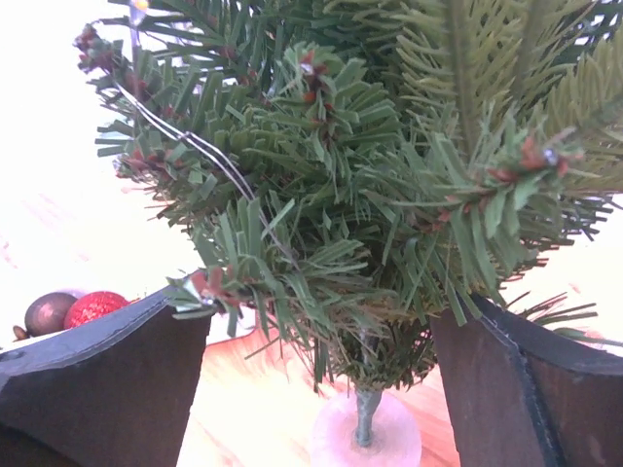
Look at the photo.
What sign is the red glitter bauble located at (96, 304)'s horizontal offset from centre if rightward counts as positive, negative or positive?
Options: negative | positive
negative
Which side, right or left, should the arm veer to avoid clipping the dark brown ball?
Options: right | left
right
